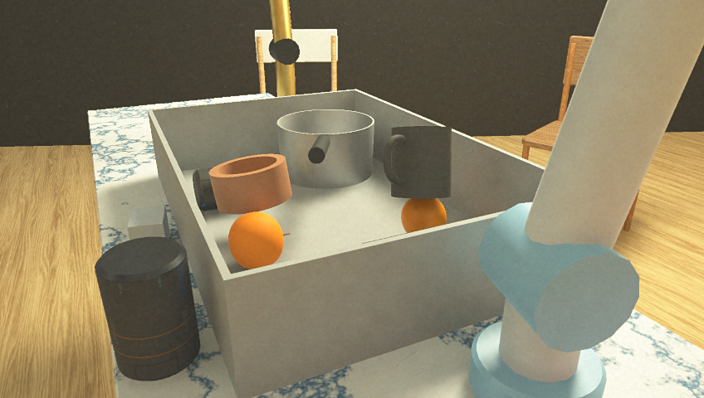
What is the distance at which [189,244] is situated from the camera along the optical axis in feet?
1.934

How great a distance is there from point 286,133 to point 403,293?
45.3 cm

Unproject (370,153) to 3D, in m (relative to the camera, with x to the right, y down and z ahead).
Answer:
(0.032, -0.079, 0.887)

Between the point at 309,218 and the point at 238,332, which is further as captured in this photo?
the point at 309,218

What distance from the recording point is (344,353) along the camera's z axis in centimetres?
46.3

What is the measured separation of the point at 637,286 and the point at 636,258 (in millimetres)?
2069

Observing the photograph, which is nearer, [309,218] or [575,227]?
[575,227]

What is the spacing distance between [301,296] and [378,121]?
59.3 centimetres

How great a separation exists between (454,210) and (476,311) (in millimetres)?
275

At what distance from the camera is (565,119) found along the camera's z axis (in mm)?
359

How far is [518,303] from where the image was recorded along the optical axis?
1.230ft

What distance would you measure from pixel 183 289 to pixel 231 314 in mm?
70

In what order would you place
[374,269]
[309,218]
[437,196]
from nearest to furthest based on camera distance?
[374,269] < [437,196] < [309,218]

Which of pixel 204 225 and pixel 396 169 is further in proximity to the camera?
pixel 396 169

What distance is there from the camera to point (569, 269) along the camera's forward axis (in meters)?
0.342

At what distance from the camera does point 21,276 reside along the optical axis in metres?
2.043

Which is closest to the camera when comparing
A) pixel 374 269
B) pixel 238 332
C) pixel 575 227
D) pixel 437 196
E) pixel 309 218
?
pixel 575 227

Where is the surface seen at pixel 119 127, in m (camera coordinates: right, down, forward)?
(-0.558, -0.172, 1.225)

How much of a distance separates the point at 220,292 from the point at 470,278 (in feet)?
0.781

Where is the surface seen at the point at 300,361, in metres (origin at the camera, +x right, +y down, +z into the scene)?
(-0.044, 0.141, 0.444)

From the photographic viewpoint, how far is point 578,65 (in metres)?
2.321

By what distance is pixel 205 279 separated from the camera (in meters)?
0.500

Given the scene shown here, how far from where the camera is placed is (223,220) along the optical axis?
2.450ft
